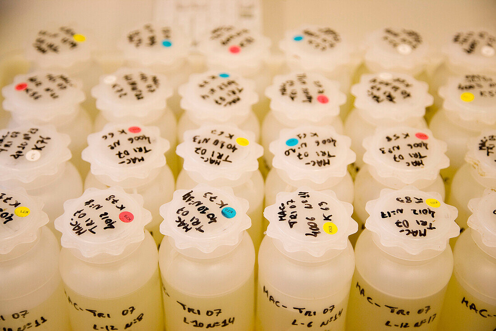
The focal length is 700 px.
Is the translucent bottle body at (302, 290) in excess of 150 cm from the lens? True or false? False.
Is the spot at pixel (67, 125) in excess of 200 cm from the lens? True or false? False.
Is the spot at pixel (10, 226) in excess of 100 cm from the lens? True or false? False.
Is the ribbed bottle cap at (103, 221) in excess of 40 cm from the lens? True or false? True.
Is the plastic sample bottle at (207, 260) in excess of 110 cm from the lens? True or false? False.
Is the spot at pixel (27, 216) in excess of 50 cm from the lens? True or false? True.
